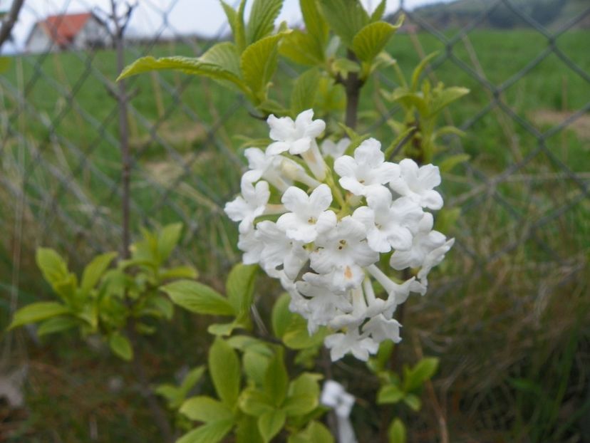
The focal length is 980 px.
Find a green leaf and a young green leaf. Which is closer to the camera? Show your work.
Green leaf: at (184, 68), depth ≈ 22.6 cm
Young green leaf: at (198, 298), depth ≈ 26.6 cm
Depths: 22.6 < 26.6
Answer: green leaf
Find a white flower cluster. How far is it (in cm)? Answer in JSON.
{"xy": [338, 229], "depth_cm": 20.6}
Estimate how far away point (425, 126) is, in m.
0.252
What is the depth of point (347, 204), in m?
0.219
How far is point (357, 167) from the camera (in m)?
0.214
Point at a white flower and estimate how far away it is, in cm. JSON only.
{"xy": [388, 220], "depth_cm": 21.0}
